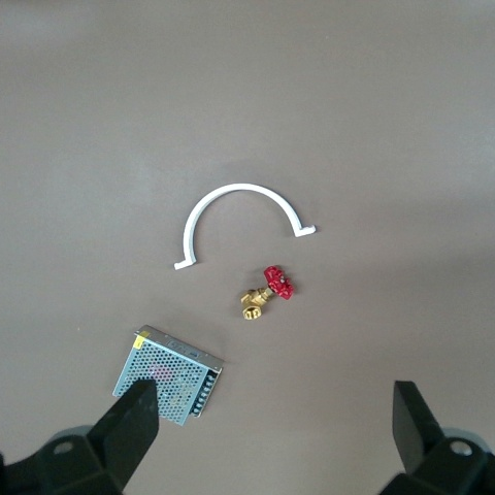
Along where the gripper points, the separation between its tips and the perforated metal box @ 186,371 is 39 cm.
The perforated metal box @ 186,371 lies to the gripper's left.
